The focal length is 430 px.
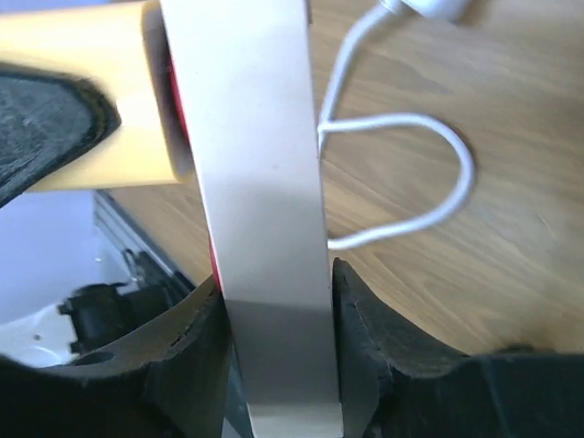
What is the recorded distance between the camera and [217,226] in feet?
0.329

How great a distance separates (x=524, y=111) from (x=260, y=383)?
0.203 m

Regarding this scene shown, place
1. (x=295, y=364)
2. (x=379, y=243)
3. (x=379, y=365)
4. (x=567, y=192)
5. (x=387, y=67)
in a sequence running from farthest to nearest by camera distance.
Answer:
(x=379, y=243) → (x=387, y=67) → (x=567, y=192) → (x=295, y=364) → (x=379, y=365)

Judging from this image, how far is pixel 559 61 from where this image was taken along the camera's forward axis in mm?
214

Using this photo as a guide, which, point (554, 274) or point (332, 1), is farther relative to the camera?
point (332, 1)

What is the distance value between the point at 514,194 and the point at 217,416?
20.9cm

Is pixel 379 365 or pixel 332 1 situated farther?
pixel 332 1

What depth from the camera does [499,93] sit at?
0.778ft

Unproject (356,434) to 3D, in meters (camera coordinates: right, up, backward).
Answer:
(0.013, -0.042, -0.085)

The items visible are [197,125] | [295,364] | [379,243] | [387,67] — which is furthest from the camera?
[379,243]

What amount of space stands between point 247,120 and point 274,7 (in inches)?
0.87

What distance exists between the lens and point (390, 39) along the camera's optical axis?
0.908ft

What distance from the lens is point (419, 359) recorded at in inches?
2.70

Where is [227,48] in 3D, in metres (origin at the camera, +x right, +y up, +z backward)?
(-0.012, 0.032, -0.082)

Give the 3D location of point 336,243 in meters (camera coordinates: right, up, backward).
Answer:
(0.035, -0.019, -0.341)

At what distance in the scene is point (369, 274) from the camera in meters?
0.328

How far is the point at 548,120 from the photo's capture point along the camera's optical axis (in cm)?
22.3

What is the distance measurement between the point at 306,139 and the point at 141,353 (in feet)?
0.167

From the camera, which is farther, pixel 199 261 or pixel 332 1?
pixel 199 261

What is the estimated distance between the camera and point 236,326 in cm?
11.2

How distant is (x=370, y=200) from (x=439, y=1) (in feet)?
0.446

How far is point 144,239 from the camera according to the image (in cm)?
59.0

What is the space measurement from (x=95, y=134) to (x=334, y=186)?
0.256 m
